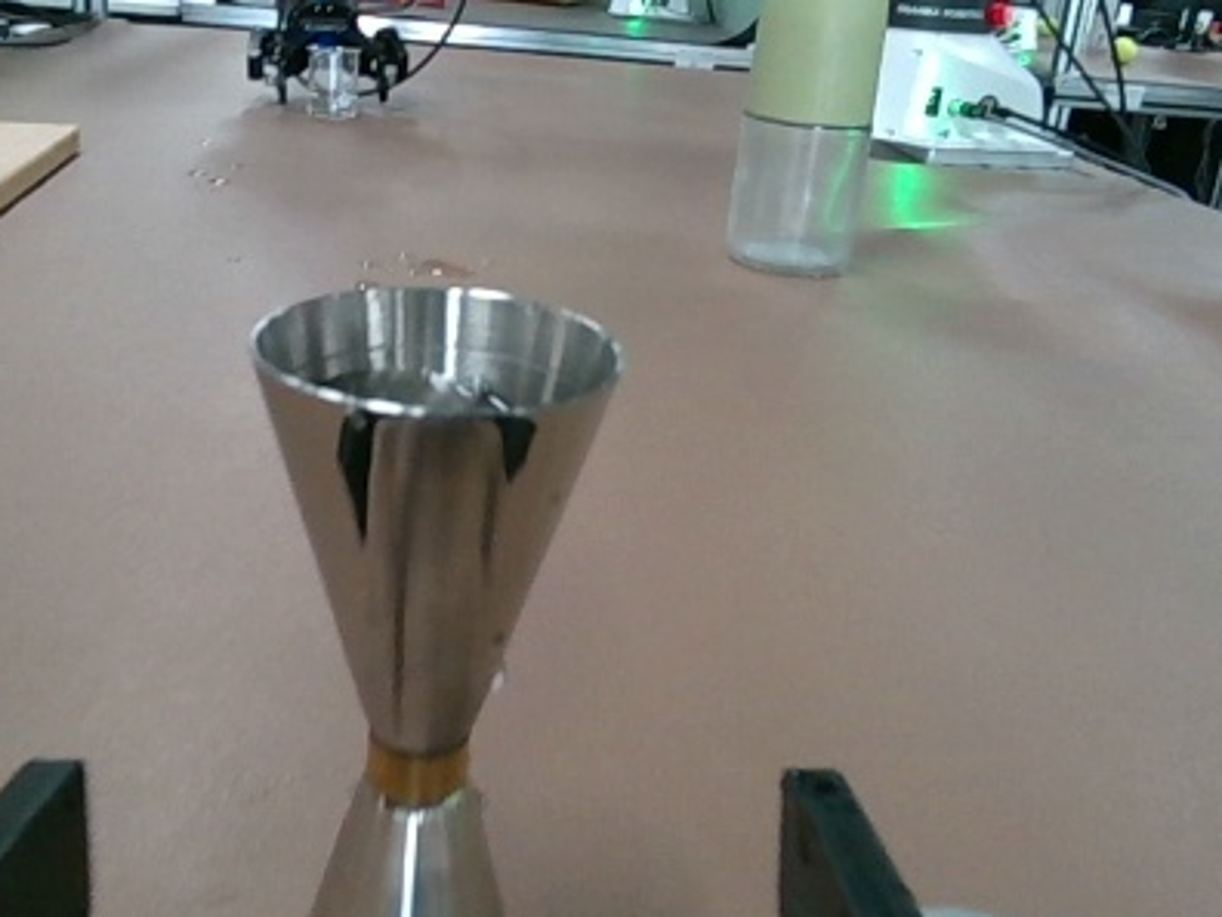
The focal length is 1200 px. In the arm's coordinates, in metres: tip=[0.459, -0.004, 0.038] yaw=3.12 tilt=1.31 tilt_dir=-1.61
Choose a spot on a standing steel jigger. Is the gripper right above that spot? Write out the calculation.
Standing steel jigger: at (427, 649)
Going straight down, the gripper lands at: (439, 788)
Offset right in the image ≈ -0.003 m
Offset up in the image ≈ 0.001 m
Image right, in the arm's axes = (cos(yaw), sin(yaw)) = (cos(3.12), sin(3.12)) = (-1.000, 0.022)
Image up, in the arm's axes = (-sin(yaw), cos(yaw)) = (-0.022, -1.000)
Move = offset right × image right + offset up × image up = -0.003 × (-1.000, 0.022) + 0.001 × (-0.022, -1.000) = (0.003, -0.001) m
New position = tip + move = (0.459, -0.004) + (0.003, -0.001) = (0.462, -0.005) m
Length of the move = √(0.003² + (-0.001)²) = 0.003 m
Lined up (within 0.02 m)? 0.003 < 0.02, so yes
